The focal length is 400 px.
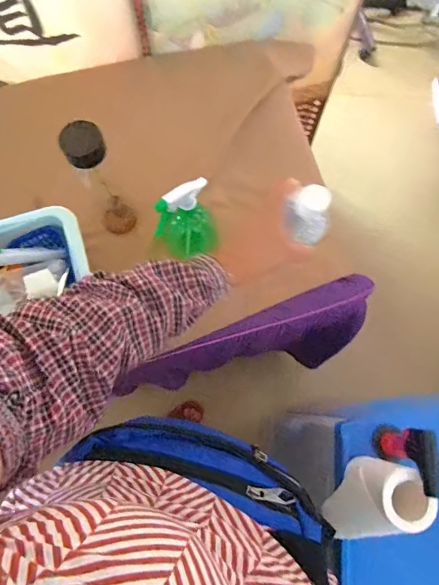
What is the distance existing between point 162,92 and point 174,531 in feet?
2.52

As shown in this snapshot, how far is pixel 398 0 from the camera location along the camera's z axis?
172.9cm

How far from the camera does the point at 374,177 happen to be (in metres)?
1.89

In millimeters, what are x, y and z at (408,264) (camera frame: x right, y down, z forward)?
(908, -135, 1914)

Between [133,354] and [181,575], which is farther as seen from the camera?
[133,354]

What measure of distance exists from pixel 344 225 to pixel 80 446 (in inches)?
75.55

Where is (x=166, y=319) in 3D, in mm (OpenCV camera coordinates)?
(-49, 25, 365)

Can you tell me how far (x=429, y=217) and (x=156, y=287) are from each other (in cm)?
178.7

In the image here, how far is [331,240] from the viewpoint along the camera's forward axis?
2.10 metres

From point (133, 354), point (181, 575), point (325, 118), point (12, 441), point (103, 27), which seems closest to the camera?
point (181, 575)

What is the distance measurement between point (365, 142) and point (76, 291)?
1.85 metres

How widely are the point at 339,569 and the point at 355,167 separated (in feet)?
5.89

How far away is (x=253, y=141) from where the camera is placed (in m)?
0.79

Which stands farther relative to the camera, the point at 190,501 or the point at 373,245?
the point at 373,245

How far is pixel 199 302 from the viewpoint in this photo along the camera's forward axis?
38.3cm

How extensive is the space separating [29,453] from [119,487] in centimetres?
8.1

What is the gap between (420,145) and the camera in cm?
169.5

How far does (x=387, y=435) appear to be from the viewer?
1.797ft

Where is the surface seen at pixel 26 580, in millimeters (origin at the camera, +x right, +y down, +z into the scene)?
(-73, 109, 154)

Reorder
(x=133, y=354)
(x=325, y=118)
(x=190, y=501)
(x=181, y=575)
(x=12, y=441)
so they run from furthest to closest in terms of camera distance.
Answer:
(x=325, y=118) > (x=133, y=354) > (x=190, y=501) > (x=12, y=441) > (x=181, y=575)

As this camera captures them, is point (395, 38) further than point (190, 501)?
Yes

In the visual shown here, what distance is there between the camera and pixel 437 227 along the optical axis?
5.862 ft

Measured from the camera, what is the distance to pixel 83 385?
0.32 metres
